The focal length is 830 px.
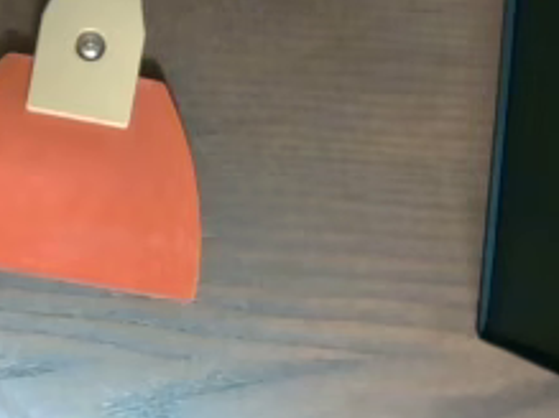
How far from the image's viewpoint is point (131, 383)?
0.284m

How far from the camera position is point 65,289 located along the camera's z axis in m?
0.277

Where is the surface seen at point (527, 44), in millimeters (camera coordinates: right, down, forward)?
(82, -55, 298)

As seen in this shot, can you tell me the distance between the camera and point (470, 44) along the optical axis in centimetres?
30.8

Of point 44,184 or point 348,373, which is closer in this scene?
point 44,184

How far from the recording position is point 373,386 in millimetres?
305

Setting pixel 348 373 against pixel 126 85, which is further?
pixel 348 373

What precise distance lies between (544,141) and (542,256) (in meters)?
0.037

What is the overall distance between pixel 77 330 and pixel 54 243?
35 millimetres

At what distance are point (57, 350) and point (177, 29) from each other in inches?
4.64

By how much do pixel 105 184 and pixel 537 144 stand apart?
0.141m

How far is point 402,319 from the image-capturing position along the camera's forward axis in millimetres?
307

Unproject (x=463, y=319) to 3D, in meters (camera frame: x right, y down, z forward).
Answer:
(0.064, 0.040, 0.312)

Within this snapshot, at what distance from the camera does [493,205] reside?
1.015 feet

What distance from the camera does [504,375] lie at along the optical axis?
317 mm

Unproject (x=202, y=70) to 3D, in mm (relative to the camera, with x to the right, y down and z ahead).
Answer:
(-27, -48, 286)

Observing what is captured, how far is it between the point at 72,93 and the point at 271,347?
113mm

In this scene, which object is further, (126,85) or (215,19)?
(215,19)

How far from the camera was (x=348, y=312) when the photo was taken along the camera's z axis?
30.2cm

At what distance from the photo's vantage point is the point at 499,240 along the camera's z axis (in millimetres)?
306

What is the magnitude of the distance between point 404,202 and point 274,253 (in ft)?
0.164
